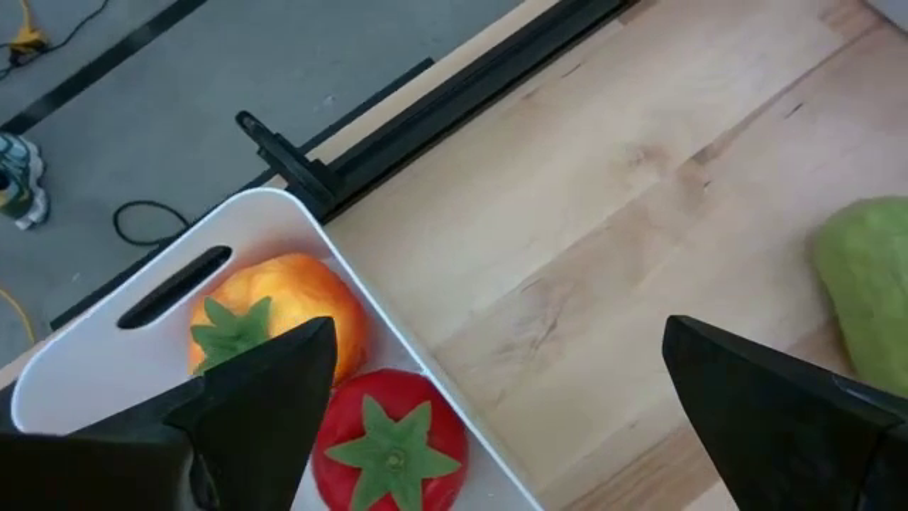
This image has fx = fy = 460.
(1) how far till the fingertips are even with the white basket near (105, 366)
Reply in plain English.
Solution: Along the tool axis, the white basket near (105, 366) sits beyond the tool tip by 7.4 cm.
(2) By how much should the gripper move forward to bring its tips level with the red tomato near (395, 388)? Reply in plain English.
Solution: Depth-wise, along the approach, the red tomato near (395, 388) lies in front of the fingers by 5.6 cm.
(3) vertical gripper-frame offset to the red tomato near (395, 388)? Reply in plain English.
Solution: The up/down offset of the red tomato near (395, 388) from the tool axis, in the end effector's frame, is 5.3 cm down.
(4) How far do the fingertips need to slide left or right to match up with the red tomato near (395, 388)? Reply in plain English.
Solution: Lining my fingers up with the red tomato near (395, 388) takes a sideways move of 3.5 cm to the left.
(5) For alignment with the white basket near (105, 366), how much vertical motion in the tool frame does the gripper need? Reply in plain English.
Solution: In the gripper frame, the vertical correction needed to align with the white basket near (105, 366) is 5.6 cm down.
